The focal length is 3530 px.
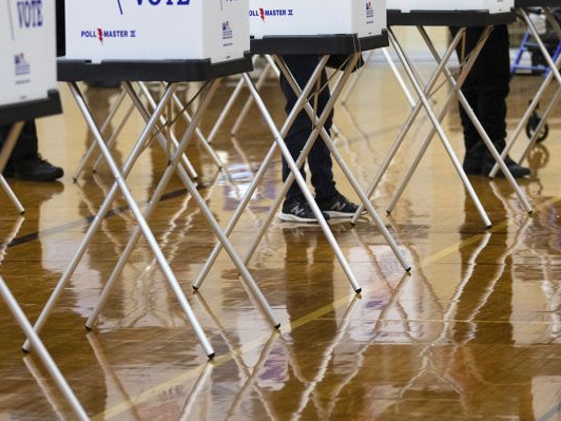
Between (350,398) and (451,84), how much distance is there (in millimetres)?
6256

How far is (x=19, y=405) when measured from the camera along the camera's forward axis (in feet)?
31.6

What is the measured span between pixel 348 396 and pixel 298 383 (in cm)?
35

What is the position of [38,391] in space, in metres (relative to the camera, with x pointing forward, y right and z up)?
(9.95, -0.68, -0.51)

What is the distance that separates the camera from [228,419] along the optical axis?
30.3 ft

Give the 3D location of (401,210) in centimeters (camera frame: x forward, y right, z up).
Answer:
(1671, 57, 0)

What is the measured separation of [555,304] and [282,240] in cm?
315

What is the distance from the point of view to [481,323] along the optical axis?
455 inches

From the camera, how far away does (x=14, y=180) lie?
19518 mm

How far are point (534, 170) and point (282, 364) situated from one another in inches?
360

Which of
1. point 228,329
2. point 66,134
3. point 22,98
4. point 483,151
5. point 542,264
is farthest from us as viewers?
point 66,134

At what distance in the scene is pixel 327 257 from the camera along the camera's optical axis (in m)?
14.2

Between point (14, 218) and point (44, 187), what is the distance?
2257 mm

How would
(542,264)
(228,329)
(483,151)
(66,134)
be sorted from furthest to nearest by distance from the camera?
(66,134) → (483,151) → (542,264) → (228,329)

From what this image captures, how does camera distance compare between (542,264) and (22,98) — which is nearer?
(22,98)

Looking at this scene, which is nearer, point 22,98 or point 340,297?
point 22,98

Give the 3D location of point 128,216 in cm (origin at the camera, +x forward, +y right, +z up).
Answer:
(1670, -72, -3)

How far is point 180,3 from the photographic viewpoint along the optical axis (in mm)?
10532

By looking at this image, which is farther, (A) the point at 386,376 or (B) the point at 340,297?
(B) the point at 340,297

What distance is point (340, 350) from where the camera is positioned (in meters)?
10.8

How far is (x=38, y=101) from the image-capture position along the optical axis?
29.0 ft

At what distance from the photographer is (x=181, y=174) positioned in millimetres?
10928

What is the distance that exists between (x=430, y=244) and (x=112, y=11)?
434 cm
